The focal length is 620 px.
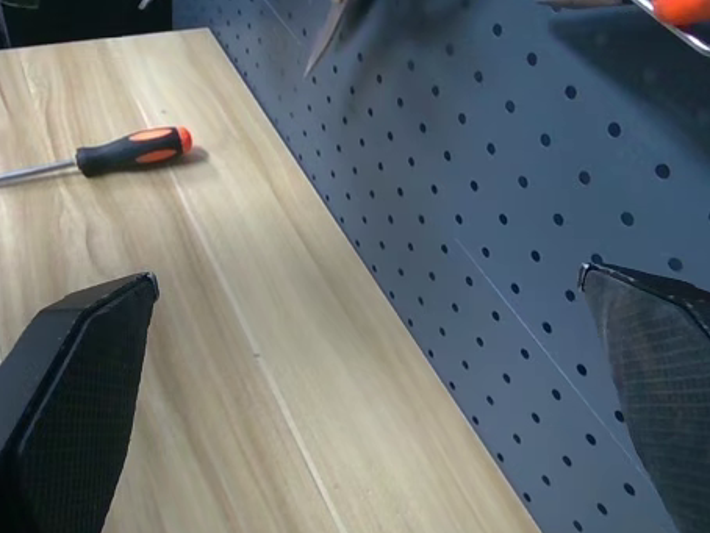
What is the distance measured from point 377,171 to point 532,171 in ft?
0.446

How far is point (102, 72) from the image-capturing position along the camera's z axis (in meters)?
0.512

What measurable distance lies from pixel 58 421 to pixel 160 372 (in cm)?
28.8

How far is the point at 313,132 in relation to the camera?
45.7cm

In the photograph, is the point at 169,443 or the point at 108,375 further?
the point at 169,443

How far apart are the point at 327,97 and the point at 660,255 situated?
0.262 meters

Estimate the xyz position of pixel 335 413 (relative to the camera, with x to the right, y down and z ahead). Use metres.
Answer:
(-0.011, 0.082, 0.347)

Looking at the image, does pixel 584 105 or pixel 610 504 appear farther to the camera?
pixel 610 504

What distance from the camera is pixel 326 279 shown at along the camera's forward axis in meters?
0.407

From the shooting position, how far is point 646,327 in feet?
0.293

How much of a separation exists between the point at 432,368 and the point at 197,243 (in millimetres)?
173

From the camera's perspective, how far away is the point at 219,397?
339mm

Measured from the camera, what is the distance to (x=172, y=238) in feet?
1.332

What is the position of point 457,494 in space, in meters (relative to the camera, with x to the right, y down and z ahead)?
(0.054, 0.120, 0.332)

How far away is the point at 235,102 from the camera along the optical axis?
0.517 metres

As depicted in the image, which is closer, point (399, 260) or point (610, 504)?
point (610, 504)

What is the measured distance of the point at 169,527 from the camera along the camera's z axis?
0.953 feet

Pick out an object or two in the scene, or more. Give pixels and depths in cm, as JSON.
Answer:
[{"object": "screwdriver", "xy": [80, 160], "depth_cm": 42.3}]
